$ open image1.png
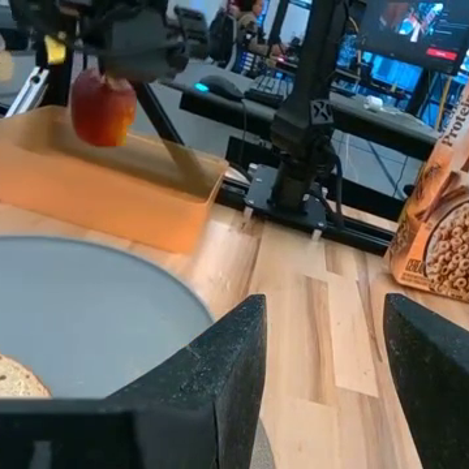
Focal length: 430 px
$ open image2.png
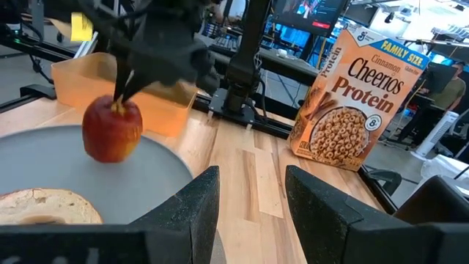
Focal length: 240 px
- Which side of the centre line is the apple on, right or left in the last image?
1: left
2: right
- 1: left
